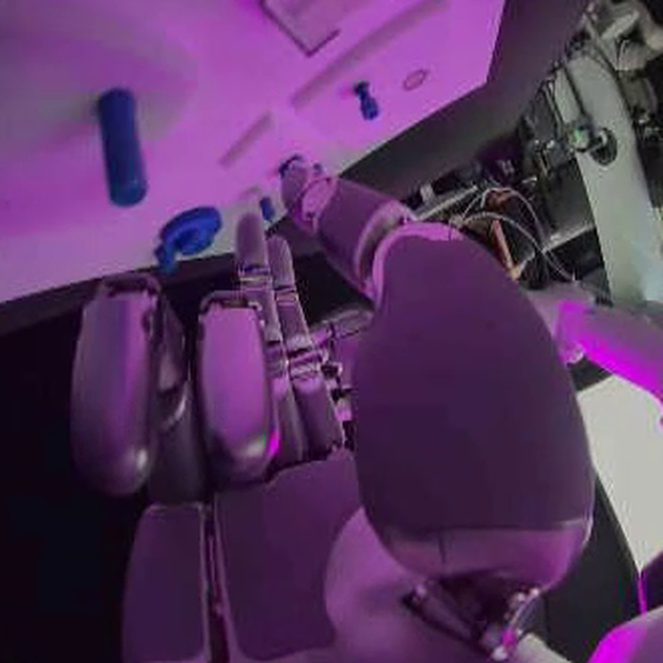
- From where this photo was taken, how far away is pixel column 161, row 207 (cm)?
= 18.2
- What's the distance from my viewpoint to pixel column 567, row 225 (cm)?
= 104.7
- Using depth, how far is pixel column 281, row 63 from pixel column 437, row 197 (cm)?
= 160.2
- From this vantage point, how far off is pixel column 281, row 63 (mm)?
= 117
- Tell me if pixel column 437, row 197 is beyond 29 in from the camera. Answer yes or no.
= yes
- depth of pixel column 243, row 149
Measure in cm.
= 17.4
